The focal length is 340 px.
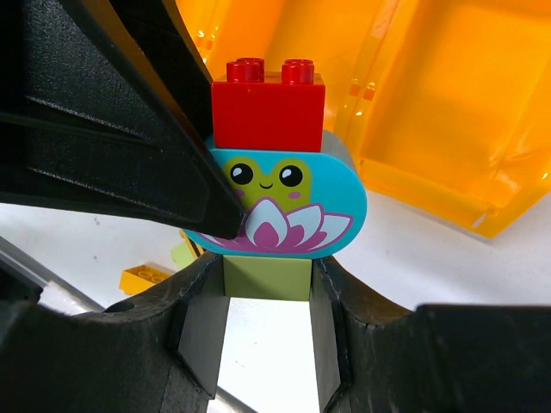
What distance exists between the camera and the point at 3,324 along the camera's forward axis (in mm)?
33

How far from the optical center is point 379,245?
11.33 inches

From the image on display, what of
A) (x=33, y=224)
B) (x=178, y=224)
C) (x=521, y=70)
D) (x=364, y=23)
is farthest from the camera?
(x=33, y=224)

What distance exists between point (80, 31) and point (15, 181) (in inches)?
1.73

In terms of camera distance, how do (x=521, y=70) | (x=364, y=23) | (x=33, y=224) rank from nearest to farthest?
1. (x=521, y=70)
2. (x=364, y=23)
3. (x=33, y=224)

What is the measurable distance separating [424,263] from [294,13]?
24.5cm

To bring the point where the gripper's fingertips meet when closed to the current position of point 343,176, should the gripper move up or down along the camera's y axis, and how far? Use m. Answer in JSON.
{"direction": "up", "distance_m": 0.027}

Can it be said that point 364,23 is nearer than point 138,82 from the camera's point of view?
No

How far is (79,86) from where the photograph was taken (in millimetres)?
82

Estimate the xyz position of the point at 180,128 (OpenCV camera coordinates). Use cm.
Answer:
(-2.7, -2.0, 8.9)

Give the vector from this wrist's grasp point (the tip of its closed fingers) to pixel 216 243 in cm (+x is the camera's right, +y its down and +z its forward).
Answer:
(-1.7, -0.5, -3.4)

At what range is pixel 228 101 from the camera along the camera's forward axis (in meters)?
0.093

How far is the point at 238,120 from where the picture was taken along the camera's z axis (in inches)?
3.75

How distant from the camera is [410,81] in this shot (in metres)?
0.274

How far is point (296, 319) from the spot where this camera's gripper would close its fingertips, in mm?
184

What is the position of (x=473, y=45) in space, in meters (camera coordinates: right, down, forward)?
(0.149, -0.125, 0.261)

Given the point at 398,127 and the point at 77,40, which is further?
the point at 398,127

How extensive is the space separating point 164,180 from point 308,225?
0.046 m

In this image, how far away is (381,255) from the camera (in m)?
0.287

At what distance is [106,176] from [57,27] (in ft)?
0.122

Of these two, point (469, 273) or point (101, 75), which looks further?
point (469, 273)

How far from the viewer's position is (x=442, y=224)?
0.896 feet

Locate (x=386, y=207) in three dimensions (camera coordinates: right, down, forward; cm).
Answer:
(8.8, 0.3, 28.5)

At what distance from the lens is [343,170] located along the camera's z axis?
0.099 metres

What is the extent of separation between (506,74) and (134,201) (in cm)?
28.3

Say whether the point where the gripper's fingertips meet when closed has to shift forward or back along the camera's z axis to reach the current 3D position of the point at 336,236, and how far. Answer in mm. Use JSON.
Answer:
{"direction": "back", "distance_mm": 40}

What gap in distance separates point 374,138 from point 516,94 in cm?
10.8
